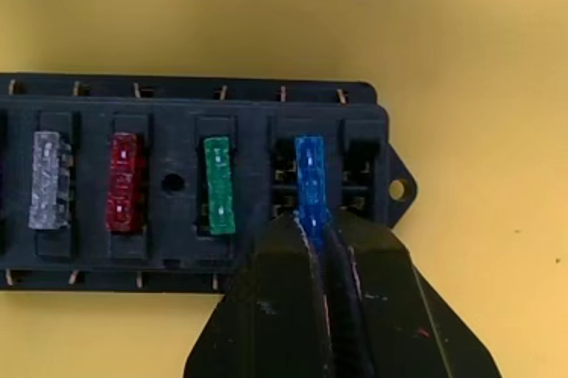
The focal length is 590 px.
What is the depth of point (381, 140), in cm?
12.3
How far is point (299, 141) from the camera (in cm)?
11.1
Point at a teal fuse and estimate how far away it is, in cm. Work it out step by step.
Location: (214, 146)
Endpoints: (216, 137), (222, 233)
Apparent size = √((222 - 216)² + (233 - 137)²) = 96 px
Real size ≈ 1.9 cm
Distance from the camera = focal length × real size / apparent size = 590 × 1.9 / 96 = 11.7 cm
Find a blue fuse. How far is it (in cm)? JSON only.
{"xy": [312, 176], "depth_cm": 10.4}
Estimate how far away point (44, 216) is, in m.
0.115
